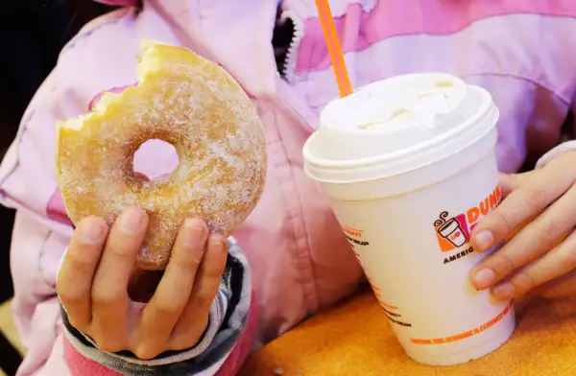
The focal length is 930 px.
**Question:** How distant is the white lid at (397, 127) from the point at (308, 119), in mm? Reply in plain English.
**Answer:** The point at (308, 119) and the white lid at (397, 127) are 114mm apart.

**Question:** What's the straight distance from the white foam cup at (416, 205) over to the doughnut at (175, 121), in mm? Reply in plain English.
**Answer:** The segment joining the white foam cup at (416, 205) and the doughnut at (175, 121) has a length of 113mm.

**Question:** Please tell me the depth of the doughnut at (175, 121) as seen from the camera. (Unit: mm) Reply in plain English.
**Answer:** From the lens, the doughnut at (175, 121) is about 404mm away.

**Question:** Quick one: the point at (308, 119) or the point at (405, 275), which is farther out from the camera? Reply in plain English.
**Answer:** Checking the point at (405, 275) against the point at (308, 119), the farther from the camera turns out to be the point at (308, 119).

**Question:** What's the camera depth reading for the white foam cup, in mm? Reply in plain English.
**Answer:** Relative to the camera, the white foam cup sits at a depth of 416mm.

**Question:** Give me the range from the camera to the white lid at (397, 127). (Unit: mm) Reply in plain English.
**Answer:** Relative to the camera, the white lid at (397, 127) sits at a depth of 410mm.

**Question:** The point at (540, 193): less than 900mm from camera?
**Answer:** Yep

